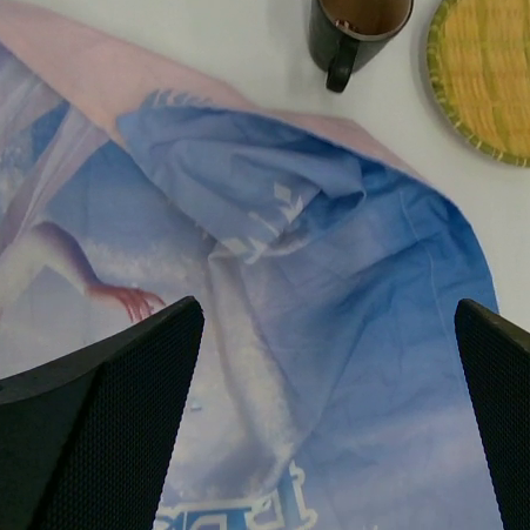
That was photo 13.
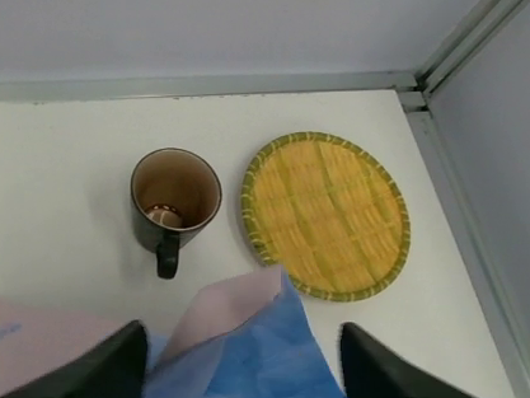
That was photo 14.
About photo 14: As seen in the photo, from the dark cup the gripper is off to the right.
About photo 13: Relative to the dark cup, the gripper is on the left.
